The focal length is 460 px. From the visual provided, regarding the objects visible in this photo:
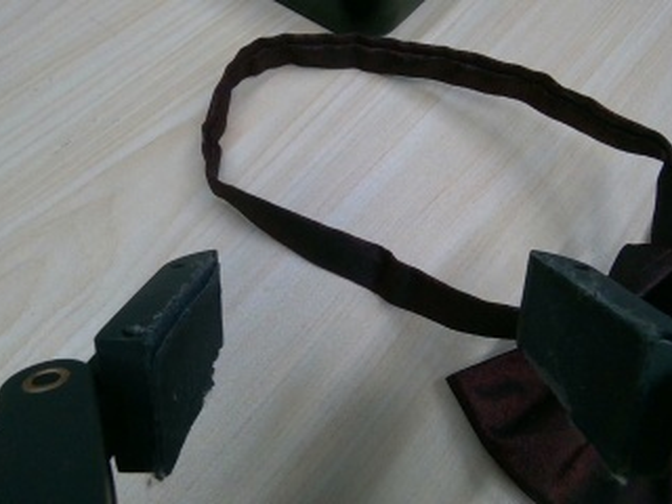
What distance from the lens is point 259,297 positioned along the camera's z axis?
0.474 ft

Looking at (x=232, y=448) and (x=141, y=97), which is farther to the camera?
(x=141, y=97)

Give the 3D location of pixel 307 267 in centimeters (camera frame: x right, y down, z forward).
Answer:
(-0.9, 0.5, 14.9)

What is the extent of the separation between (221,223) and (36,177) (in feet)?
0.239

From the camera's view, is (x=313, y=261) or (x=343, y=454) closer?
(x=343, y=454)

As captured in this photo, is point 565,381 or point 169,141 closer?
point 565,381

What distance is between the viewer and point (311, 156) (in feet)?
0.550

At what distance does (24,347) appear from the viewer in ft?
0.450

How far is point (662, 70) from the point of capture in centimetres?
18.7

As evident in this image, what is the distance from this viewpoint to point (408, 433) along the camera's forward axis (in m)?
0.127

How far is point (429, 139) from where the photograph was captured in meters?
0.171

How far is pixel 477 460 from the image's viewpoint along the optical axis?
0.124m

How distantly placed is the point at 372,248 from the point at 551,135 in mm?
88

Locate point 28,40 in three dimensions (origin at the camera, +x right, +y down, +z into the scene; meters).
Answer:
(-0.134, -0.092, 0.194)

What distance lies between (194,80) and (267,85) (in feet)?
0.100

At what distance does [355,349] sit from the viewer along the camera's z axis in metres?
0.137

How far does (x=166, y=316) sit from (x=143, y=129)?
127 mm

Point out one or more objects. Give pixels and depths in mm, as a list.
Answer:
- looped neck strap (433, 72): 180 mm
